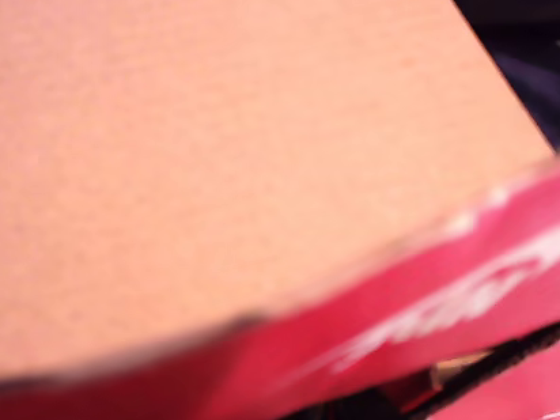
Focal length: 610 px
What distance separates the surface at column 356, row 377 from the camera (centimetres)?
It's about 9.3 cm away.
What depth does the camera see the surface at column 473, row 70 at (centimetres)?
8.7 cm or so.
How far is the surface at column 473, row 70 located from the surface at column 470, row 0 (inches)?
Approximately 4.1 in.
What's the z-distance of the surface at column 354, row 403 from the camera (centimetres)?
Close to 10.4 cm.
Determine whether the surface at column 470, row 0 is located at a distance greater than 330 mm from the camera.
No
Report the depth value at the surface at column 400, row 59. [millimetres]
That's 87 mm.
